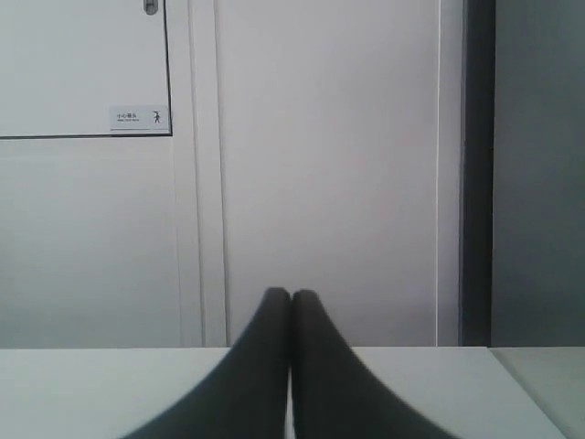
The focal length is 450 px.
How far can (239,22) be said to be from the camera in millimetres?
888

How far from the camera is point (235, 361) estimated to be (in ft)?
0.258

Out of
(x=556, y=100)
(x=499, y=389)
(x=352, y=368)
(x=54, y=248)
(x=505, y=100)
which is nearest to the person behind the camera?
(x=352, y=368)

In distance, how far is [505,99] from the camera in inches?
34.12

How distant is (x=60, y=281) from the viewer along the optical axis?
0.965 m

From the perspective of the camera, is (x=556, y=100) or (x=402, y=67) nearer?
(x=556, y=100)

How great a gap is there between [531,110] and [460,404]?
55.0 centimetres

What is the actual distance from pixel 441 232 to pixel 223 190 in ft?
1.465

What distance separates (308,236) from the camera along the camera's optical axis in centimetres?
91.6

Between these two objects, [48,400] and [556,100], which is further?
[556,100]

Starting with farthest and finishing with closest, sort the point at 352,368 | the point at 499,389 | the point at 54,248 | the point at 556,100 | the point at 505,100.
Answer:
the point at 54,248, the point at 505,100, the point at 556,100, the point at 499,389, the point at 352,368

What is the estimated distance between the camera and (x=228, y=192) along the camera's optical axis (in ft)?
3.015

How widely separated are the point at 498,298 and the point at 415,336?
178mm

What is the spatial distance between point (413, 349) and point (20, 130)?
2.848 ft

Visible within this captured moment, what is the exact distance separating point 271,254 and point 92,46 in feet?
1.804

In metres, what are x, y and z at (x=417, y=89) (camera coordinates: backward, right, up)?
(-0.885, 0.246, 0.219)

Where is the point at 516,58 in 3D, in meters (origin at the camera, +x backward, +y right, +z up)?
(-0.847, 0.420, 0.264)

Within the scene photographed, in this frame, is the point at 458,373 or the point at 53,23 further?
the point at 53,23

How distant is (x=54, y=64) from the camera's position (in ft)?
3.011

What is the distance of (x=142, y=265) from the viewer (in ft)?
3.094

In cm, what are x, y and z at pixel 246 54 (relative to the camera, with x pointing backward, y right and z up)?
(-89.4, -8.9, 29.0)

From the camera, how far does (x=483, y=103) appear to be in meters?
0.861

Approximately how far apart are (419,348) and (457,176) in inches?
13.76
